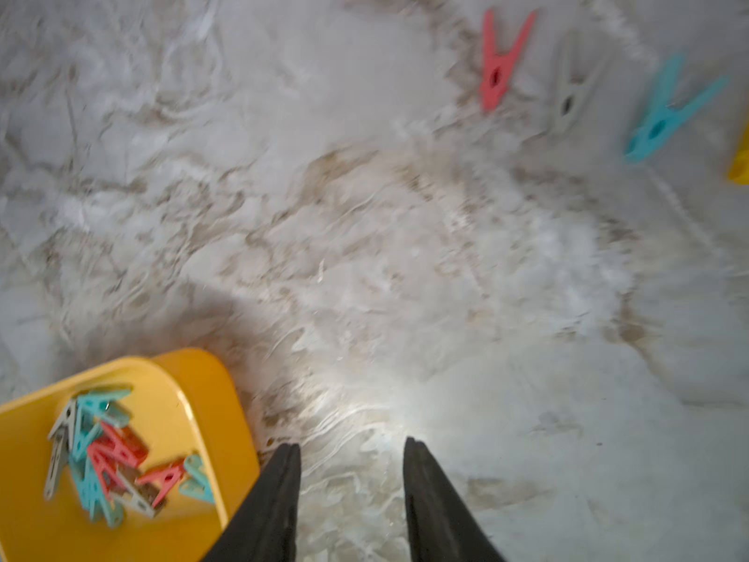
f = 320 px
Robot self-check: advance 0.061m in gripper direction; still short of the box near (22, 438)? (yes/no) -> yes
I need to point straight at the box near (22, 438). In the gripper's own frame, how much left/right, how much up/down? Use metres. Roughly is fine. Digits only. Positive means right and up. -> [-0.32, -0.17]
